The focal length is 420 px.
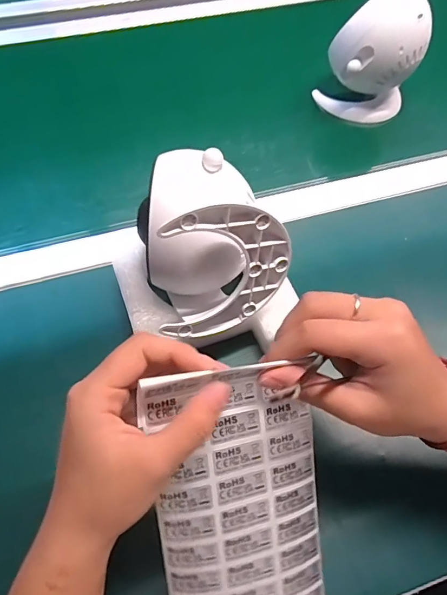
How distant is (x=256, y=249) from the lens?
309 millimetres

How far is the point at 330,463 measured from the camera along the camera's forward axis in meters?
0.334

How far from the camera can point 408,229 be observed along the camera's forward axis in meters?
0.646

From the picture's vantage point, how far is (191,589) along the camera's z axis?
25.0 centimetres

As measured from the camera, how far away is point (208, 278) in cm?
34.3

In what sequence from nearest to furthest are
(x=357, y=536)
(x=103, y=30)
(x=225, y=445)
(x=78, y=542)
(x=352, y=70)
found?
(x=78, y=542)
(x=225, y=445)
(x=357, y=536)
(x=352, y=70)
(x=103, y=30)

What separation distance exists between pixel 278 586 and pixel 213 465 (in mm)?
98

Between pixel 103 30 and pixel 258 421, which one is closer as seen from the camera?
pixel 258 421

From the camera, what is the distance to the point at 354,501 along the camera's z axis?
32.8cm

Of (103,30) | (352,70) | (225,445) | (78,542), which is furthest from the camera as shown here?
(103,30)

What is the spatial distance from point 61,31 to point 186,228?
25.41 inches

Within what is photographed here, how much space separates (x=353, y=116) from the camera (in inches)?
22.25

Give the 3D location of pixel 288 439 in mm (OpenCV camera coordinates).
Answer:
(40, 88, 257)

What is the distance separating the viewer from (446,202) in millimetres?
603

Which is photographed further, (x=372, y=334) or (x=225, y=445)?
(x=225, y=445)

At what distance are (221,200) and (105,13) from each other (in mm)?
578

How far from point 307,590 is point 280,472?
8.9 centimetres

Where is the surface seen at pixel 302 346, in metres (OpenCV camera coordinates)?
(0.043, 0.027, 0.226)

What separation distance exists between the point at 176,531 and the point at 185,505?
1.9cm

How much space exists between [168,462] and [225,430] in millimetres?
49

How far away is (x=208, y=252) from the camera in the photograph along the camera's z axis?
0.315 metres

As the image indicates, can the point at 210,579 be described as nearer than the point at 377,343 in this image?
No

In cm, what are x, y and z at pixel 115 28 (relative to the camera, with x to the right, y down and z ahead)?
(-18.0, -44.9, 72.3)
